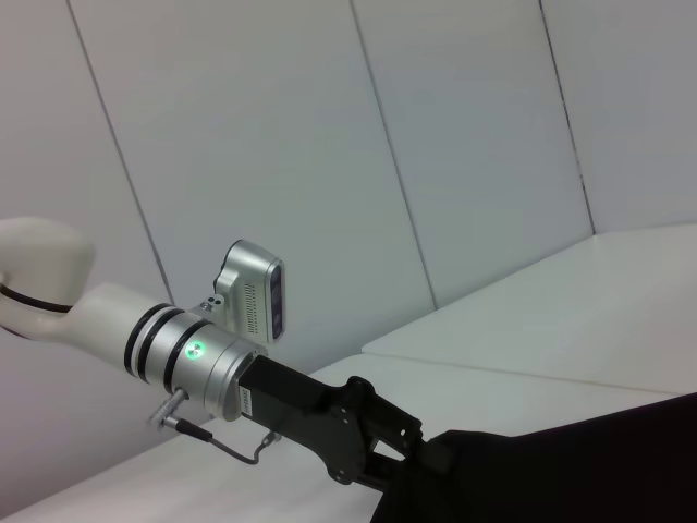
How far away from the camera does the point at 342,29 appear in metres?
1.01

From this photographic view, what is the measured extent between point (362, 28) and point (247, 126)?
24.9cm

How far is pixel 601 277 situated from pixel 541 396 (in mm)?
405

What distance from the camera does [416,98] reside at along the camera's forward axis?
42.10 inches

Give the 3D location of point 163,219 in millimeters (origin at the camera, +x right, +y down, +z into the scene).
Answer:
(-256, -58, 888)

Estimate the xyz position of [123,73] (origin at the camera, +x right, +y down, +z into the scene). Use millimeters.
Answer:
(-300, -247, 866)

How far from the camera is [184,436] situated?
0.81 meters

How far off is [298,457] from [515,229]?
668 mm

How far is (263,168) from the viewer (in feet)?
3.11

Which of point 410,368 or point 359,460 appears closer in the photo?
point 359,460

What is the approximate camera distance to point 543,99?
119.8 centimetres

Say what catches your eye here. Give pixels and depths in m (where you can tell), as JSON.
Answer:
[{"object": "cloth", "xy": [566, 470]}, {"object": "white panelled wall", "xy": [328, 163], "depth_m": 0.995}]

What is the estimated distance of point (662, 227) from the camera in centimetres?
116.1

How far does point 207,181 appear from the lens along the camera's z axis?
0.91 m

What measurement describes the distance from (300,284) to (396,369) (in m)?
0.23

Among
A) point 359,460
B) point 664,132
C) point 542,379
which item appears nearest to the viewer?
point 359,460

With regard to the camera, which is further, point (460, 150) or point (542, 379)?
point (460, 150)

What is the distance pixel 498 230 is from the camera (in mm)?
1148
